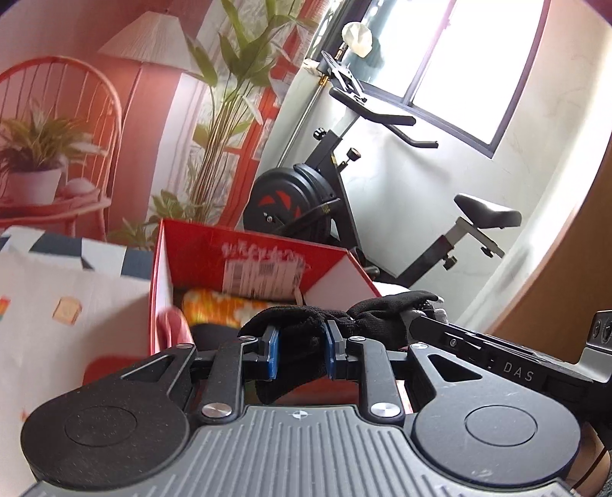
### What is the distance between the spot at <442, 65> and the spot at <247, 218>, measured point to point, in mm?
The segment joining the spot at <442, 65> and the spot at <247, 218> has a length of 1272 mm.

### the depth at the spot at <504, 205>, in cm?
The spot at <504, 205> has a depth from the camera of 93.1 cm.

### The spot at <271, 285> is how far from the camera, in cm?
The spot at <271, 285> has a depth from the camera of 46.4 cm.

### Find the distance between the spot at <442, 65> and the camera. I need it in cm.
The distance between the lens and the spot at <442, 65> is 106.5 cm.

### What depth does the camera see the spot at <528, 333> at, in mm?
In camera coordinates, the spot at <528, 333> has a depth of 484 mm.

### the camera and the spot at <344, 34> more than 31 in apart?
Yes.

